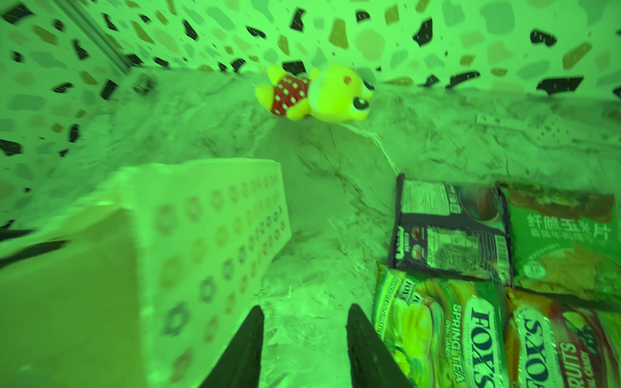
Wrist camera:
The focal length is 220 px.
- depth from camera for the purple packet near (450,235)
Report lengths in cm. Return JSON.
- {"result_cm": 28.9}
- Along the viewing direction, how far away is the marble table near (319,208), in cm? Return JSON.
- {"result_cm": 36.3}
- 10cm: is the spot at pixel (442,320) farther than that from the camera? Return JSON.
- {"result": true}
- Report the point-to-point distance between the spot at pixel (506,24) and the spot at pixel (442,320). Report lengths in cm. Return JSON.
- {"result_cm": 42.1}
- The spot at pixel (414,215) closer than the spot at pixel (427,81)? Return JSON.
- {"result": true}
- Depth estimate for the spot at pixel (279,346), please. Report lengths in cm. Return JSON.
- {"result_cm": 29.3}
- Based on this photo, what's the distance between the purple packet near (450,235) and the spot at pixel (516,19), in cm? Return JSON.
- {"result_cm": 32.6}
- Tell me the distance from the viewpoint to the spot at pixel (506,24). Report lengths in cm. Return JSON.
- {"result_cm": 33.6}
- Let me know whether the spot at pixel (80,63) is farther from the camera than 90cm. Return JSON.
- {"result": false}
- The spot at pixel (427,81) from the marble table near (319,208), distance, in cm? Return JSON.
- {"result_cm": 34.1}
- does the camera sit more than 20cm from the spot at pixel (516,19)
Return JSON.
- {"result": true}
